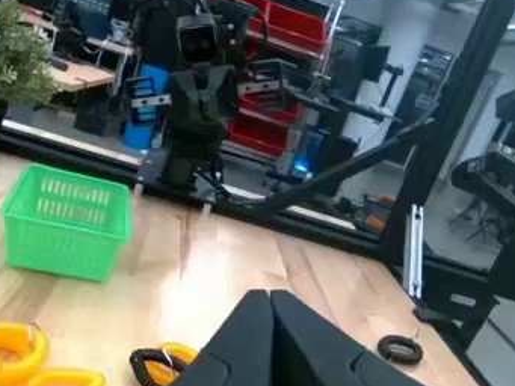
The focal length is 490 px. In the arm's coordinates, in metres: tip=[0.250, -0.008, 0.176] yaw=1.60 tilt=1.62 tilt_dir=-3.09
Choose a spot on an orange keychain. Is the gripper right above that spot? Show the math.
Orange keychain: pixel (2, 353)
Going straight down, the gripper lands: below the image
Offset right in the image ~ -0.116 m
Offset up in the image ~ 0.197 m
Image right, in the arm's axes = (cos(yaw), sin(yaw)) = (cos(1.60), sin(1.60)) = (-0.029, 1.000)
Image up, in the arm's axes = (-sin(yaw), cos(yaw)) = (-1.000, -0.029)
Move = offset right * image right + offset up * image up = -0.116 * (-0.029, 1.000) + 0.197 * (-1.000, -0.029) = (-0.194, -0.122) m
New position = tip + move = (0.250, -0.008) + (-0.194, -0.122) = (0.056, -0.130) m
Distance to move = sqrt((-0.194)**2 + (-0.122)**2) = 0.229 m
Lined up (within 0.02 m)? 0.229 >= 0.02, so no
